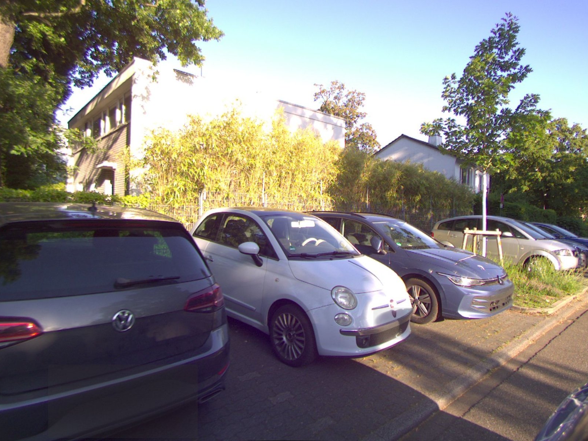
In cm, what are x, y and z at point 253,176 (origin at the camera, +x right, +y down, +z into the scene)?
(-113, -119, 1018)

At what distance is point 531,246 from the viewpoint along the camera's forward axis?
956cm

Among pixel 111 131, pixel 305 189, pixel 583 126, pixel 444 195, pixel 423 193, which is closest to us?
pixel 305 189

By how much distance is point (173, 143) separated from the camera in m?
8.47

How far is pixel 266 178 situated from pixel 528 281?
659 centimetres

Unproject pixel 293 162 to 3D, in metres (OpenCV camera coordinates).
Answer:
(-0.01, -1.63, 10.61)

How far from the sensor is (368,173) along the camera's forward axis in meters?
13.3

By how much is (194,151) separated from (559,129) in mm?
43448

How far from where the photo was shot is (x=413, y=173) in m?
15.0

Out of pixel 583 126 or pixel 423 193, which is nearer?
pixel 423 193

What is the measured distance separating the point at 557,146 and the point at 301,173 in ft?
128

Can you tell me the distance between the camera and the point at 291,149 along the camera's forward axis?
10737 mm

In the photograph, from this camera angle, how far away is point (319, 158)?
1245 cm

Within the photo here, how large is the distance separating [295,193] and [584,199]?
42256mm

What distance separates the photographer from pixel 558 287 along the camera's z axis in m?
7.05

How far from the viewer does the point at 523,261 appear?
8.77 metres

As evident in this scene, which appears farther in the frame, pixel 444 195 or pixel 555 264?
pixel 444 195

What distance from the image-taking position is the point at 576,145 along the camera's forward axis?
40275 mm

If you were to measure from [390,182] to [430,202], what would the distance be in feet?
11.6

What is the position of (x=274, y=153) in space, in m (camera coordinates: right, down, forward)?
(-0.59, -1.93, 10.77)

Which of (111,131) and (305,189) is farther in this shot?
(111,131)

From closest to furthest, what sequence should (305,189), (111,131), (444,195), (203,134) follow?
(203,134) < (305,189) < (111,131) < (444,195)

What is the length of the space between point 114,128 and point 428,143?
23.9m
